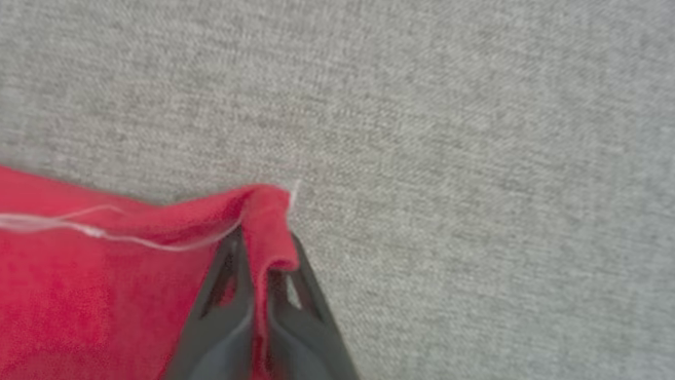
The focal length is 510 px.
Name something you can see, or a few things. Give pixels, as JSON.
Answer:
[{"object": "fine white thread", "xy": [64, 222]}]

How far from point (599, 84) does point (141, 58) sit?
0.339 feet

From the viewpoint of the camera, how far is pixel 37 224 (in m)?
0.092

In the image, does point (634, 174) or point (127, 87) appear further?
point (634, 174)

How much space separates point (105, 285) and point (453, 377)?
0.247 feet

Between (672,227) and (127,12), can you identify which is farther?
(672,227)

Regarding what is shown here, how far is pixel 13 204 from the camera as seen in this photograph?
0.090 metres

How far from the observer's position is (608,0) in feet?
0.426

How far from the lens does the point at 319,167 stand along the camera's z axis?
0.359 ft

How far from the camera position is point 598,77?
0.416ft

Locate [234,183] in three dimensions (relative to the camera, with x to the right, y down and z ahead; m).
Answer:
(-0.022, -0.001, 0.105)

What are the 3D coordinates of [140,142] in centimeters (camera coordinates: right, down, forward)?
(-4.1, -1.0, 10.1)

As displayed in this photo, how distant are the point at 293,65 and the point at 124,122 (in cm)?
3.8

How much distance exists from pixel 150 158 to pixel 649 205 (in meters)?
0.112

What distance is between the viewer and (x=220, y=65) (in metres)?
0.106

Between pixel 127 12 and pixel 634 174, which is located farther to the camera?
pixel 634 174

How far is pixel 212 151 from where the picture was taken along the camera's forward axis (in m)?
0.104

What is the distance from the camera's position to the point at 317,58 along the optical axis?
0.366ft
